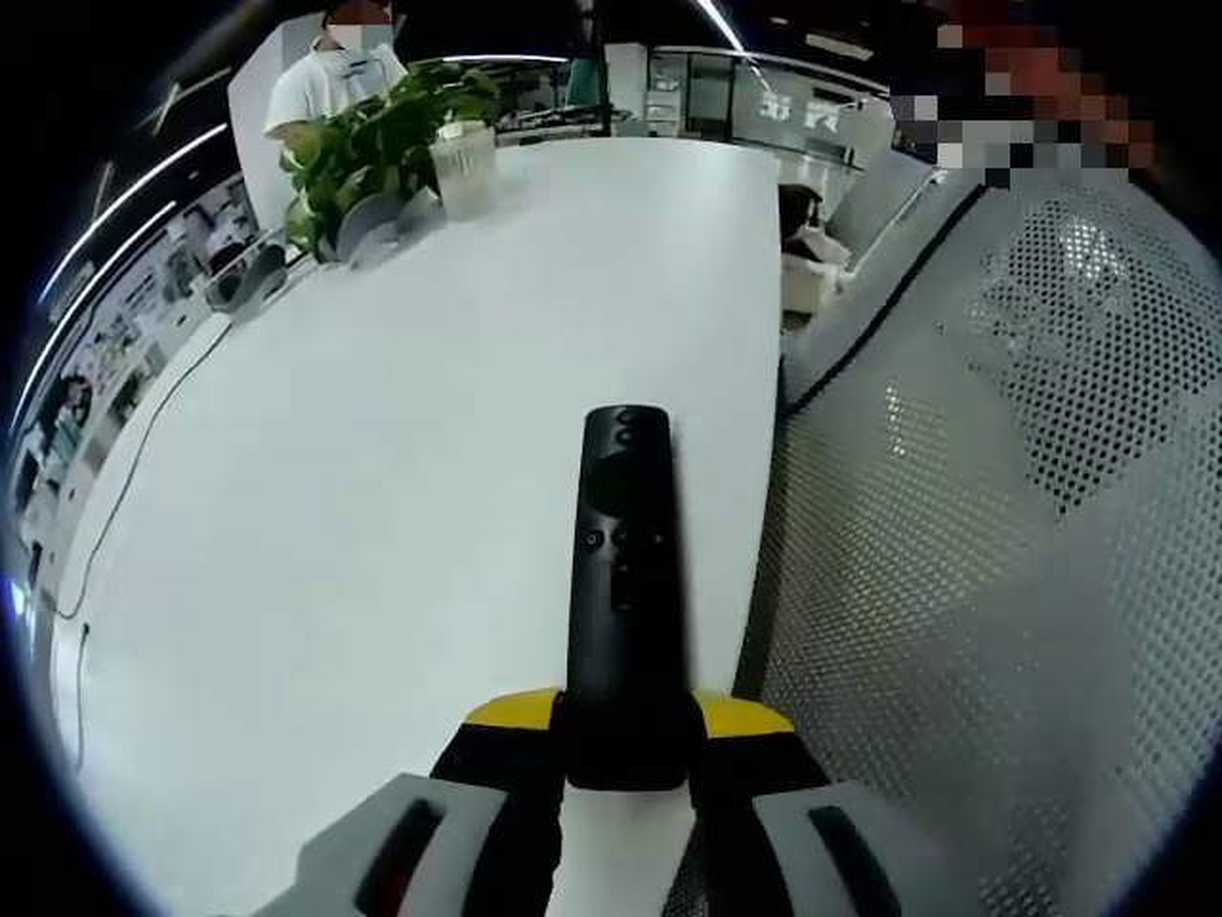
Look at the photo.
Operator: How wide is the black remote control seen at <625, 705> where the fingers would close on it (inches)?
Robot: Close to 1.3 inches.
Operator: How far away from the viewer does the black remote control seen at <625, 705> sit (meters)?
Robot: I'd estimate 0.098 meters.
